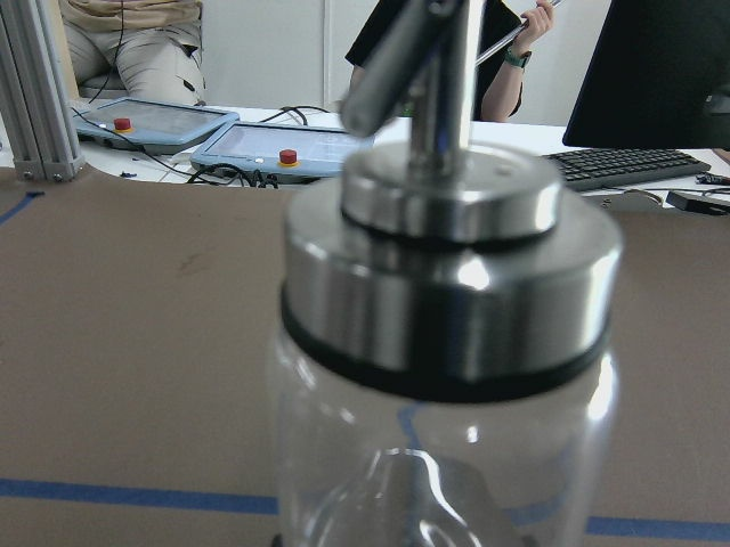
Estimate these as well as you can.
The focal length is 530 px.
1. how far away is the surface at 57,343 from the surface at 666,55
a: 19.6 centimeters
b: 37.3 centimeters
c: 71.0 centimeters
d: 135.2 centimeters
c
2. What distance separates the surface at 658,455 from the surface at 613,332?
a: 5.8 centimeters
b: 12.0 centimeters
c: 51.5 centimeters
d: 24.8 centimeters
b
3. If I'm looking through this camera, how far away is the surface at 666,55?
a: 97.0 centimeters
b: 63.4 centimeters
b
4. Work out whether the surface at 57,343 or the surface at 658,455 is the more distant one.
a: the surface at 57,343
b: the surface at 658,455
a
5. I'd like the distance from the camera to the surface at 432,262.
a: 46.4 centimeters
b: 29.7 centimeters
b
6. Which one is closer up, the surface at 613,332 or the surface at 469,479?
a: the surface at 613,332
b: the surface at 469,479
b
